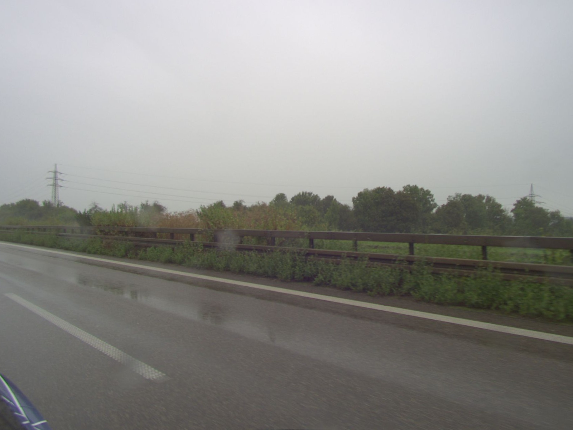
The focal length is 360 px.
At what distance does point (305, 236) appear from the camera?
8.84 meters

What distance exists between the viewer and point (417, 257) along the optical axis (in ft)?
22.3

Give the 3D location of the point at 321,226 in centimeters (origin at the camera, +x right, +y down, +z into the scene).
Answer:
(92, 29, 942)

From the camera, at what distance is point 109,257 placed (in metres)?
14.8

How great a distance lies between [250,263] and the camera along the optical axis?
31.6ft

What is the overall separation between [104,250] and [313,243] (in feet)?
33.3

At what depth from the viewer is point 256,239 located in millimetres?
11242

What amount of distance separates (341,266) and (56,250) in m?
17.5

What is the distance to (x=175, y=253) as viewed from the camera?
12.1 m

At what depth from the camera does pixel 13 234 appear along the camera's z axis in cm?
2660

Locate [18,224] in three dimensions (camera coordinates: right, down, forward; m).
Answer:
(-21.94, 0.71, 29.72)

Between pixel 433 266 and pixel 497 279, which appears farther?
pixel 433 266

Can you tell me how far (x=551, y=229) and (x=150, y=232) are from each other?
505 inches

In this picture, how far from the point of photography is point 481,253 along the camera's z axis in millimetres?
6972

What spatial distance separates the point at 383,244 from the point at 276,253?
2.67 metres

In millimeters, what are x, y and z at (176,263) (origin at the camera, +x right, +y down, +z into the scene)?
(-3537, 1526, 11584)

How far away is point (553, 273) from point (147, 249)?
504 inches

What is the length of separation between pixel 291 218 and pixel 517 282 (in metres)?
6.07

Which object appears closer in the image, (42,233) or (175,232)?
(175,232)

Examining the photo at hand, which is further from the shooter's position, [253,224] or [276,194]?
[253,224]

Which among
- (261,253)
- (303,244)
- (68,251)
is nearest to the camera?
(261,253)

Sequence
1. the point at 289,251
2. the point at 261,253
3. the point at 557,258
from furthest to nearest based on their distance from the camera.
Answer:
the point at 261,253
the point at 289,251
the point at 557,258

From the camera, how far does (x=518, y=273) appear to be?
5.72 m
